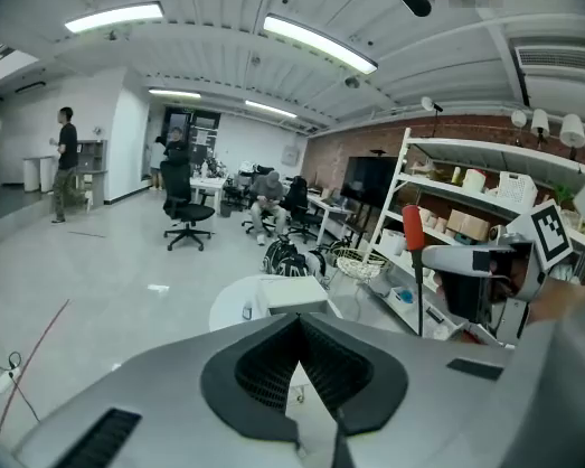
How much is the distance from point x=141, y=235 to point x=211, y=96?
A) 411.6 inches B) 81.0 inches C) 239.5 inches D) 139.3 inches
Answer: D
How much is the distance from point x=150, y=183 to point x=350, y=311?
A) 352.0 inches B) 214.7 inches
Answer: B
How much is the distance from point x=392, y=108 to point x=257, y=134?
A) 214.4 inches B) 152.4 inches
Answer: B
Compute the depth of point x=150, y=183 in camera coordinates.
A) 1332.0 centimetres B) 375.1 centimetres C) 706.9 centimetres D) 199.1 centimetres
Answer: B
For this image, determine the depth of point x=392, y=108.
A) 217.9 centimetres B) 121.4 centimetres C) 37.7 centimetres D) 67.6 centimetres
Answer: A
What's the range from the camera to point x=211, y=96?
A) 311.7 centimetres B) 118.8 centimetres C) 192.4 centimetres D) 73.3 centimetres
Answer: A
